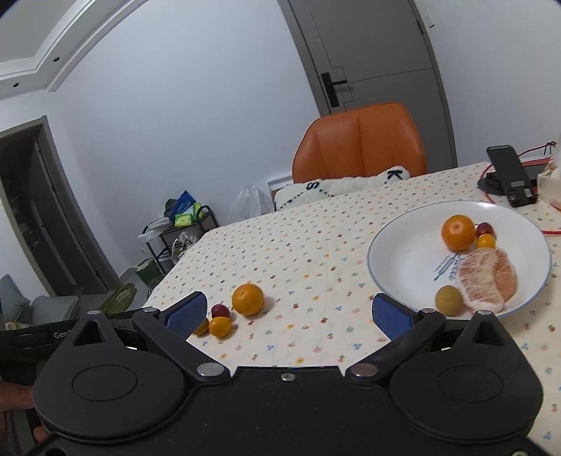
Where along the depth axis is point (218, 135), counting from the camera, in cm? 173.6 centimeters
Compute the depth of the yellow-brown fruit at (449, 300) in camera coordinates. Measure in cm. 18.9 centimeters
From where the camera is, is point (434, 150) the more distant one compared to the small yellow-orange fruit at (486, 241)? Yes
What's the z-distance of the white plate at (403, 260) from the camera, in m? 0.285 meters
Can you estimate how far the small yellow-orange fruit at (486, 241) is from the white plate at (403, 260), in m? 0.103 meters
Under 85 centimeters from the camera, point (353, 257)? Yes
